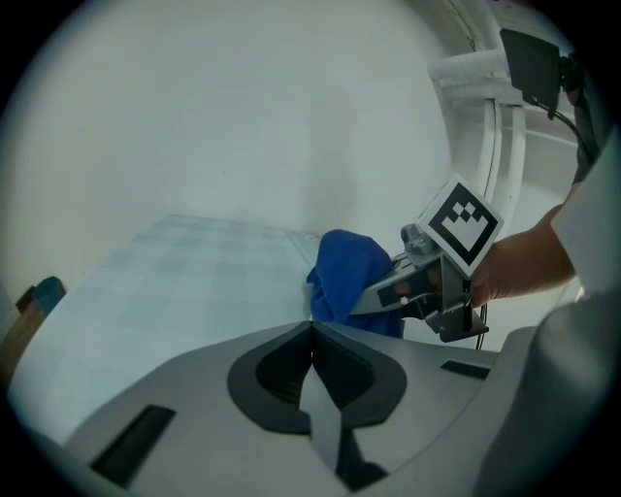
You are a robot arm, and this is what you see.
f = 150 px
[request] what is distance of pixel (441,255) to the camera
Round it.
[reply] From the viewpoint of this photo, pixel (441,255) is 4 inches away.
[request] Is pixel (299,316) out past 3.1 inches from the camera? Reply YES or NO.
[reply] YES
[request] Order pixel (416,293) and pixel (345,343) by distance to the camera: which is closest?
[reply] Out of pixel (416,293) and pixel (345,343), closest to the camera is pixel (345,343).
